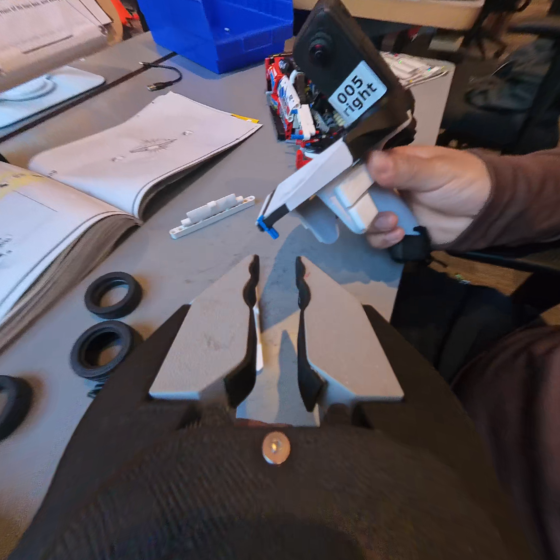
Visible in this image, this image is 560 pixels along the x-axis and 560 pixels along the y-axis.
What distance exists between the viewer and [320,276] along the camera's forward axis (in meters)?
0.111

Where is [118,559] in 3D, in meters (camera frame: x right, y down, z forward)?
(-0.025, 0.043, 0.037)

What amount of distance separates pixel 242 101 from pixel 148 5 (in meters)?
0.346

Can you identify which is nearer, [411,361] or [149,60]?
[411,361]

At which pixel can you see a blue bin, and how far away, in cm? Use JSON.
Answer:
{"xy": [222, 29], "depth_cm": 63.1}

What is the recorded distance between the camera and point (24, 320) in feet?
0.654

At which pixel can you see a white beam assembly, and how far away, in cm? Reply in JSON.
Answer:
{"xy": [212, 214], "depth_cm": 26.5}

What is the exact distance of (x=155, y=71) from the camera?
494 millimetres

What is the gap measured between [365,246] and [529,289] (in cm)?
28.0

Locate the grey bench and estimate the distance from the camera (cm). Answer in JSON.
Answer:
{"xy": [190, 266], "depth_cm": 24.0}

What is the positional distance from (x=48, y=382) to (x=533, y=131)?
4.276 feet

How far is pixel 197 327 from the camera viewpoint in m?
0.084

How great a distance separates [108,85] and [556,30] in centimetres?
104.6

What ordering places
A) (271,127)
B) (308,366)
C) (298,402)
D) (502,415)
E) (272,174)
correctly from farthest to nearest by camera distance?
(271,127), (272,174), (502,415), (298,402), (308,366)

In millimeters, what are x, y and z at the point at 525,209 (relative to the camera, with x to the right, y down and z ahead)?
(189, -55, 185)

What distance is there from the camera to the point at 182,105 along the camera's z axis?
410 millimetres

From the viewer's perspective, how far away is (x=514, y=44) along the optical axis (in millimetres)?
2284

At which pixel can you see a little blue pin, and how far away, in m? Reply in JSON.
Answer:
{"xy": [267, 229], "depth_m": 0.139}

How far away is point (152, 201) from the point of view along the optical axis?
11.37 inches

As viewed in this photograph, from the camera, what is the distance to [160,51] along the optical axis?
1.813 feet

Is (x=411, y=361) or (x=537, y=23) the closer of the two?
(x=411, y=361)
